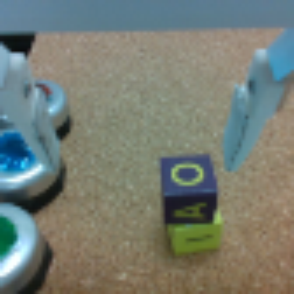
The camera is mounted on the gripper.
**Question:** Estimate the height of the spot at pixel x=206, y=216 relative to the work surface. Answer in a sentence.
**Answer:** Its height is 4.2 centimetres.

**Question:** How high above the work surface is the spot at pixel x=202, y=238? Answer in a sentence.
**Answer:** Its height is 1.7 centimetres.

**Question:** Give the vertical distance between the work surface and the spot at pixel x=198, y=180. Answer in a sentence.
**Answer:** It's 6.6 centimetres up.

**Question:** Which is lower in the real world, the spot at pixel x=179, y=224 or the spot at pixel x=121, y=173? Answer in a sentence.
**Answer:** It's the spot at pixel x=121, y=173.

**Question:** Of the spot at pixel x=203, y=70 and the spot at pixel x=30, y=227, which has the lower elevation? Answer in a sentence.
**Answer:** The spot at pixel x=203, y=70 is lower.

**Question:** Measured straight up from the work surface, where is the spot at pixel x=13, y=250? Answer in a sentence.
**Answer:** It's 3.6 centimetres up.

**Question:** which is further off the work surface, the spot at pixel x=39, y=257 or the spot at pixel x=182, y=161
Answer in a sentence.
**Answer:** It's the spot at pixel x=182, y=161.

